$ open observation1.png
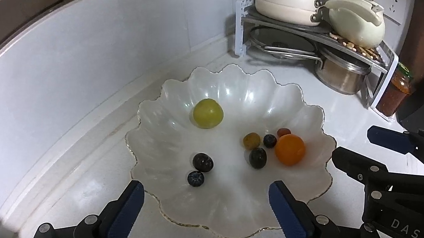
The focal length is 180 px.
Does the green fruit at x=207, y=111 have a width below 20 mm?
no

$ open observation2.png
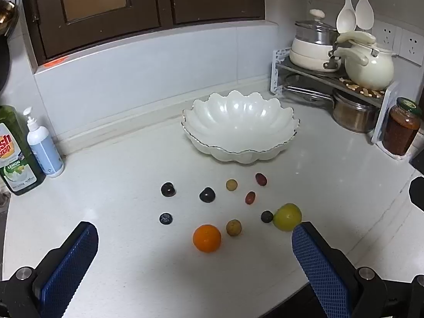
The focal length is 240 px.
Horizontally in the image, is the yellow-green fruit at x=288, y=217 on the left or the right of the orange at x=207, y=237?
right

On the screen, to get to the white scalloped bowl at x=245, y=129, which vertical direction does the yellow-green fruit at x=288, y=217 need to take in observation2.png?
up

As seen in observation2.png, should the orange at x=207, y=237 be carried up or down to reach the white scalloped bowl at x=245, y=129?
up

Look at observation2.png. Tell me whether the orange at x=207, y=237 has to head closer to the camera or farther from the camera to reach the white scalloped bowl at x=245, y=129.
farther

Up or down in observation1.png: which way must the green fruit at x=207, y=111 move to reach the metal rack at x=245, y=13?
up

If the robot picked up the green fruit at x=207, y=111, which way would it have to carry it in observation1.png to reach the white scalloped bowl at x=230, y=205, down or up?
down

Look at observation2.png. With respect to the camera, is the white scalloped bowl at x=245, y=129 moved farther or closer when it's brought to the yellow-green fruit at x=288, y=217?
closer

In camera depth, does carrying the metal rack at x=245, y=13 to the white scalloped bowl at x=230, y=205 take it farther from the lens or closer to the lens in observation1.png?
closer

